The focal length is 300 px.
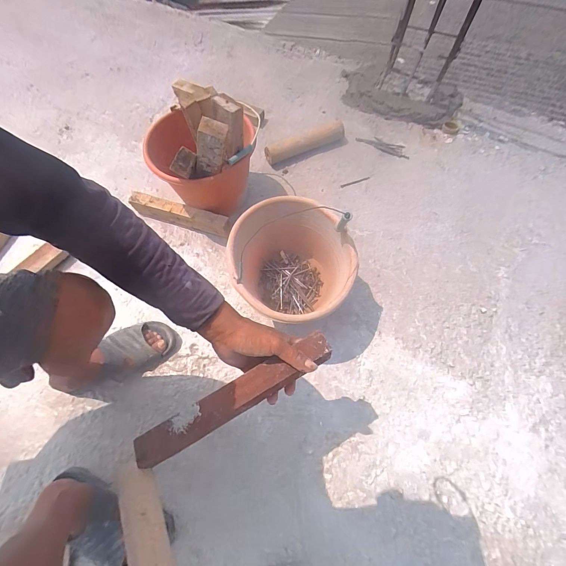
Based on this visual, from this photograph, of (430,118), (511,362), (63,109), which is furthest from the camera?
(63,109)

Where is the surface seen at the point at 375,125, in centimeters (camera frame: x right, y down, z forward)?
(34.8, -59.1, 111.8)

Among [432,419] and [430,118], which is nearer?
[432,419]

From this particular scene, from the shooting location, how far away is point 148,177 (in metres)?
1.037

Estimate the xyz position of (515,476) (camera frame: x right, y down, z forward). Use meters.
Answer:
(0.504, 0.420, 0.645)

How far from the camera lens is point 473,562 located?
0.584 metres

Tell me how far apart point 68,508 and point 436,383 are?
822mm

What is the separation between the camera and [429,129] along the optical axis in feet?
3.631

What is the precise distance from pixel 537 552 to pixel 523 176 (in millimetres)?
1037

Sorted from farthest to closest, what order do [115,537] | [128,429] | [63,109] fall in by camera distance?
1. [63,109]
2. [128,429]
3. [115,537]

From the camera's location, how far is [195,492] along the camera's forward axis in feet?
1.984

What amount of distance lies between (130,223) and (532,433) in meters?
0.907

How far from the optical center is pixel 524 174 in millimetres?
1010

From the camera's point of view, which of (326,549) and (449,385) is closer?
(326,549)

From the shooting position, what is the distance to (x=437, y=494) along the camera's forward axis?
2.064 feet

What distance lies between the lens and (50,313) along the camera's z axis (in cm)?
33.2

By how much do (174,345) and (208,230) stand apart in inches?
13.75

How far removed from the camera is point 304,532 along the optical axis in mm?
592

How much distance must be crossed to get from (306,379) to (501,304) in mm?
561

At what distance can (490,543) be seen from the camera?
1.961ft

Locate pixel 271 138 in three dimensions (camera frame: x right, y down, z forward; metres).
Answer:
(-0.042, -0.532, 1.096)

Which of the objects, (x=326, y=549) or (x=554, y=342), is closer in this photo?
(x=326, y=549)

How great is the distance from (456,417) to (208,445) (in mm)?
565
